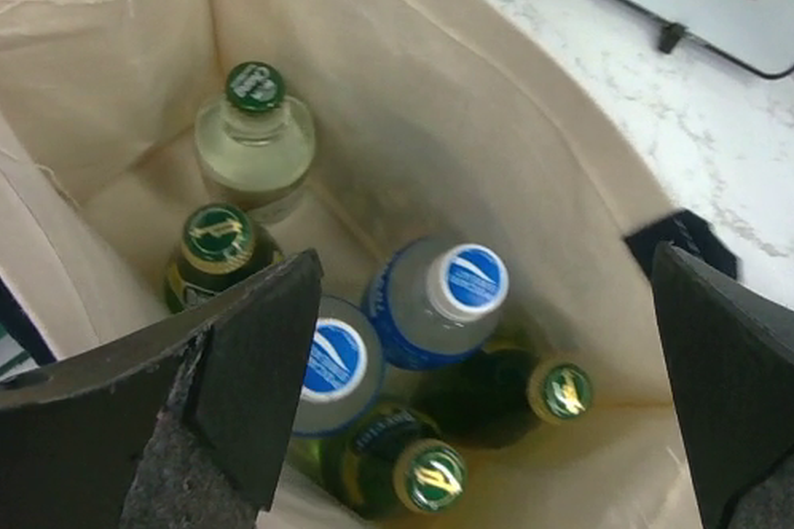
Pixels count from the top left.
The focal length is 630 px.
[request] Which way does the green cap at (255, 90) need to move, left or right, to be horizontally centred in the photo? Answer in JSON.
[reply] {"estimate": "right"}
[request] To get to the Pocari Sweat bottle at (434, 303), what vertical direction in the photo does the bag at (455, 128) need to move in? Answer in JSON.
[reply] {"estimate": "down"}
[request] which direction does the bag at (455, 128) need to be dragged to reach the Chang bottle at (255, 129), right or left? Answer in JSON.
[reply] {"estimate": "left"}
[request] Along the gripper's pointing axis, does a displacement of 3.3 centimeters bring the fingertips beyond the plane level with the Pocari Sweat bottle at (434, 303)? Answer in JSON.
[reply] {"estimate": false}
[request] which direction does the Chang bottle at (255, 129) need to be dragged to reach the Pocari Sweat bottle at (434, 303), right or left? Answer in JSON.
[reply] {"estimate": "right"}
